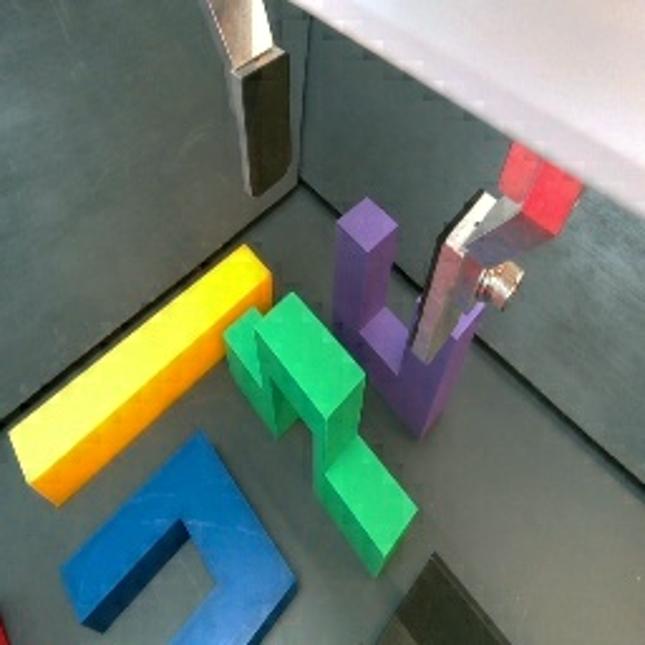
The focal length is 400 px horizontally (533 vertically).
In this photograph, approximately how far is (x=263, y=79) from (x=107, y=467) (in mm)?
255

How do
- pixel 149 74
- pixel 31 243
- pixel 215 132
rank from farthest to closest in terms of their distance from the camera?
pixel 215 132
pixel 149 74
pixel 31 243

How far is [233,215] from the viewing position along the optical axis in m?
0.393

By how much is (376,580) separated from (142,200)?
0.297 metres

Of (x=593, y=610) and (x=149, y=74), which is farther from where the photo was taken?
(x=149, y=74)

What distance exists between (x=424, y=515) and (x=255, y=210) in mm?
267

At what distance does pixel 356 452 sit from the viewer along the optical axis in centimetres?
25.0

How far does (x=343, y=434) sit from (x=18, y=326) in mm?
258

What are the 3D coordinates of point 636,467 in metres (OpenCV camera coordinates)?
(0.231, 0.077, 0.281)

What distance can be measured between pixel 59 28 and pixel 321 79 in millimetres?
238

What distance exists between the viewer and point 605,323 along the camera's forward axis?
29.2 centimetres

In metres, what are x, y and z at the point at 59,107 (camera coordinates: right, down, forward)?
(-0.203, -0.130, 0.310)

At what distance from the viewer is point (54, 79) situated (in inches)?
12.10

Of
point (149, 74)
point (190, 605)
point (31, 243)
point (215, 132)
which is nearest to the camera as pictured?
point (190, 605)

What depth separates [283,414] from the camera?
0.944 ft

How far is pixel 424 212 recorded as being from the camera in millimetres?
363

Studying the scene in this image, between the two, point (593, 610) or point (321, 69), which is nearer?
point (593, 610)

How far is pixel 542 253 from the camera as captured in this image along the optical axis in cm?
31.3

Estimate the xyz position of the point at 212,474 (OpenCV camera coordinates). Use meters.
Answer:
(-0.067, 0.073, 0.257)

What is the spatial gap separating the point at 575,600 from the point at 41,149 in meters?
0.451

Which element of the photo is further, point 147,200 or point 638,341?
point 147,200

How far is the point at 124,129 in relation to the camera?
0.336 meters

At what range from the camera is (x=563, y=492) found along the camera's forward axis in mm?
285
